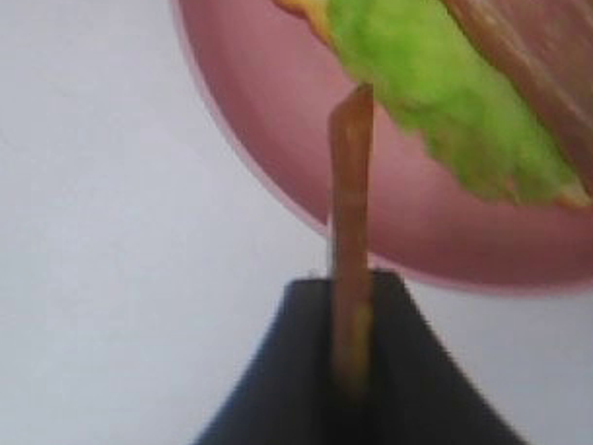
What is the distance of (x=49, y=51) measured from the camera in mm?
319

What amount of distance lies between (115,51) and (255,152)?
0.066 m

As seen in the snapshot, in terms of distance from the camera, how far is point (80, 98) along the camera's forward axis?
0.319 meters

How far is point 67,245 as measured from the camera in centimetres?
32.3

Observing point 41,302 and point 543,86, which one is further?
point 41,302

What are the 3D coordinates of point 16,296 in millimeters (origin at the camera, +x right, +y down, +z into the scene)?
(-90, 23, 325)

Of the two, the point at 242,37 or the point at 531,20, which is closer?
the point at 531,20

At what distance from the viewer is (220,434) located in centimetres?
8.7

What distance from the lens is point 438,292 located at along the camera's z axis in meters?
0.325

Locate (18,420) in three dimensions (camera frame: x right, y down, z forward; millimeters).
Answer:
(-89, 62, 328)

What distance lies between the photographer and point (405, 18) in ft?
0.934

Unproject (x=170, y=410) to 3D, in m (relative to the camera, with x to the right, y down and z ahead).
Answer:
(-0.040, 0.059, 0.324)

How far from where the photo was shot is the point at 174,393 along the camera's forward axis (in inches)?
12.75

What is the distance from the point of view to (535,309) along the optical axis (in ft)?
1.056

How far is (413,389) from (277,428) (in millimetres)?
13

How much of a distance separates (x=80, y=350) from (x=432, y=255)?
0.387ft

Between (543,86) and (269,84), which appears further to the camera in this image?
(269,84)

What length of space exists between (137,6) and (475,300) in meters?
0.147

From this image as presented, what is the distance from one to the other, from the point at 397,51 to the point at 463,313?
0.092 m

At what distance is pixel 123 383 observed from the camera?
32.5 centimetres

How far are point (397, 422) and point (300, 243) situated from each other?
0.234 m
